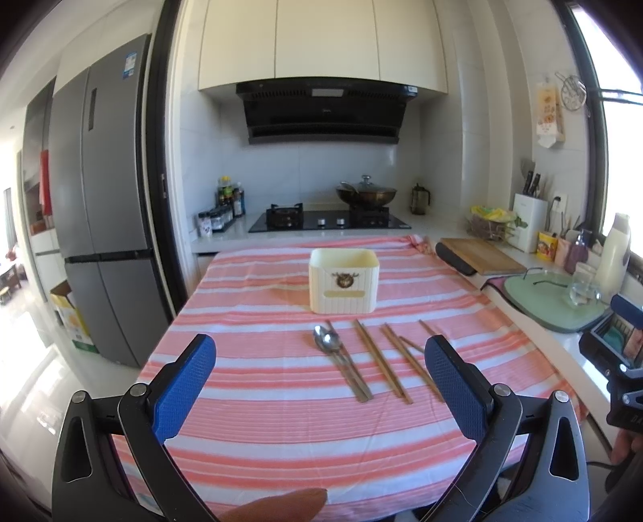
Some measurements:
depth check: the stove near (277,218) vs the cream utensil box near (342,276), which is farther
Reply in plain English. The stove, it's more distant.
is the cream utensil box near (342,276) over 5 inches wide
Answer yes or no. yes
From the cream utensil box near (342,276), how far is the fridge near (112,270) in inches? A rough figure will do. Reply in plain English. About 46 inches, straight-line.
